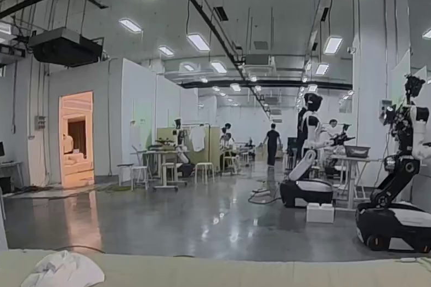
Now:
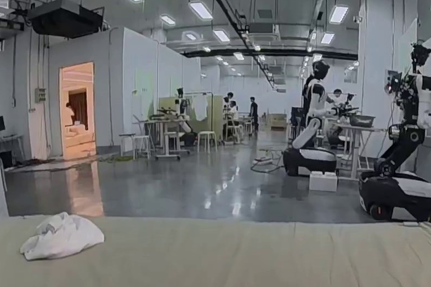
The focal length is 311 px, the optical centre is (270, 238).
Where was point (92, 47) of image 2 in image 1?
[92, 77]
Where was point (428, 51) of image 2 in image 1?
[421, 82]
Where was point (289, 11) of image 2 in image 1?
[285, 43]
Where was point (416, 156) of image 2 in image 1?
[412, 186]
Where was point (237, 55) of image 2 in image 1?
[234, 85]
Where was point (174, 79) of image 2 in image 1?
[172, 110]
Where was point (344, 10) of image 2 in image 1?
[338, 41]
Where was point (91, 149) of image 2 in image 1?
[90, 178]
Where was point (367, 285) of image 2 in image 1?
out of view
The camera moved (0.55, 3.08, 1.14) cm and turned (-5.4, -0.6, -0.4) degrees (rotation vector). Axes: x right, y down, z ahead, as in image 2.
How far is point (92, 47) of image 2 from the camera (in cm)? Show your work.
In image 1: (92, 77)
Lens distortion: too large to triangulate
Estimated depth ~ 530.5 cm
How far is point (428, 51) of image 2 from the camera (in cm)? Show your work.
In image 1: (421, 82)
Lens distortion: too large to triangulate
Estimated depth ~ 206.6 cm
